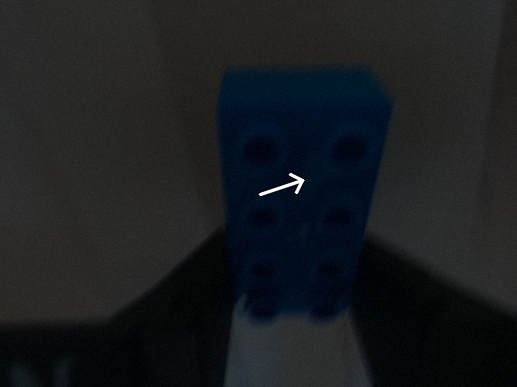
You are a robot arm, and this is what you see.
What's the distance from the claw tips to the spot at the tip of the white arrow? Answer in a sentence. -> The distance separating the spot at the tip of the white arrow from the fingertips is 43 mm.
